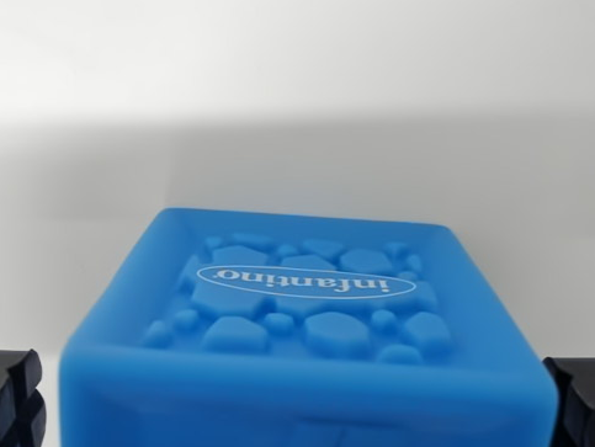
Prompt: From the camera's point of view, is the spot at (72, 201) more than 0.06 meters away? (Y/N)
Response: Y

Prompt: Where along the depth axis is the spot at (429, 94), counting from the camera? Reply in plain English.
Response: I'd estimate 0.109 meters.

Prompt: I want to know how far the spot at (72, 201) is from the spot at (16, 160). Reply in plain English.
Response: My estimate is 0.012 meters.

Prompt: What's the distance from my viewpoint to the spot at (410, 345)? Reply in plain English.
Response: Approximately 0.077 meters.

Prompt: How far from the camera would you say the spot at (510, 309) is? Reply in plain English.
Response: Depth: 0.121 meters.

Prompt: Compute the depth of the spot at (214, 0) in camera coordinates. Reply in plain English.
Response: It's 0.104 meters away.

